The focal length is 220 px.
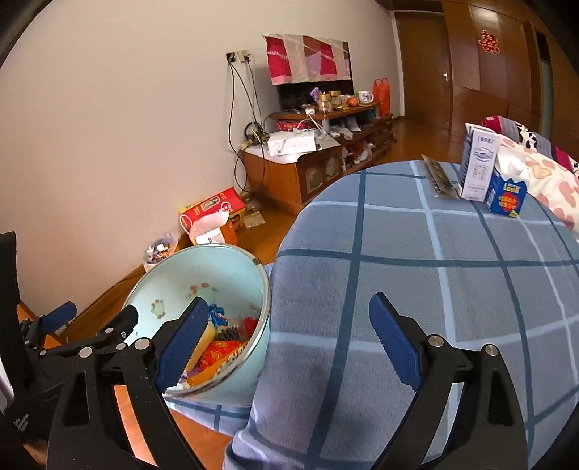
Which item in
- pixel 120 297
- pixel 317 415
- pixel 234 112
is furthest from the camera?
pixel 234 112

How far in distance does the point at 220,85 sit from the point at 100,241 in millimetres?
1141

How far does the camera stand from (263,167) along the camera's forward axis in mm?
1281

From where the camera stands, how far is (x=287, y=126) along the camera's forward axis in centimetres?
135.4

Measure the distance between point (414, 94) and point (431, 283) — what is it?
4008 mm

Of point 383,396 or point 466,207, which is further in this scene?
point 466,207

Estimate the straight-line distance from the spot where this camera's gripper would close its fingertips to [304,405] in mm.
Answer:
90

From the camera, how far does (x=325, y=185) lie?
4.463ft

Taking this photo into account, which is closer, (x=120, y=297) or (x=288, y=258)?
(x=288, y=258)

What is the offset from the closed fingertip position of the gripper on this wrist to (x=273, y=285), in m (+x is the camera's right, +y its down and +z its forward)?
(-0.016, 0.014, 0.105)

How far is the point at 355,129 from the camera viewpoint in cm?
144.0

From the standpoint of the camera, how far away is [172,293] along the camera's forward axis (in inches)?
12.74

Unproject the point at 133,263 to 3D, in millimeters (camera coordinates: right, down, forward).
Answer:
(-917, 157, 1106)

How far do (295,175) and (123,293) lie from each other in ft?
4.028

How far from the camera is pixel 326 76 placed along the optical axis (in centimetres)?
135.0

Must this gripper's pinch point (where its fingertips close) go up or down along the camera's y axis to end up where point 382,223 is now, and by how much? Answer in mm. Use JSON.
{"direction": "up", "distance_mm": 56}

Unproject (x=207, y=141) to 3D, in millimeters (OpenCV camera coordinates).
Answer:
(-470, -569, 1186)

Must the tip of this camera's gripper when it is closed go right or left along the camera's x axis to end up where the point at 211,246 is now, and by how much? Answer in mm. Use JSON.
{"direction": "left", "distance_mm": 109}

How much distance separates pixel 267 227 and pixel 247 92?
2.935 feet

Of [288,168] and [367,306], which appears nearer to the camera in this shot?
[367,306]

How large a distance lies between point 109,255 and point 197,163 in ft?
2.490

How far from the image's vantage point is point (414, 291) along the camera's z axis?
0.645 ft

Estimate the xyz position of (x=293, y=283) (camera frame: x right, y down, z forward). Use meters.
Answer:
(0.007, 0.047, 0.226)

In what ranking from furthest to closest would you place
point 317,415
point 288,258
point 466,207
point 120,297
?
point 120,297 > point 466,207 > point 288,258 > point 317,415

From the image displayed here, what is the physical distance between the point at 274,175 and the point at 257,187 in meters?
0.229

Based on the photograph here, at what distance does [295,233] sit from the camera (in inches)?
11.45

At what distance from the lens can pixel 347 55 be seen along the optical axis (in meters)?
1.404
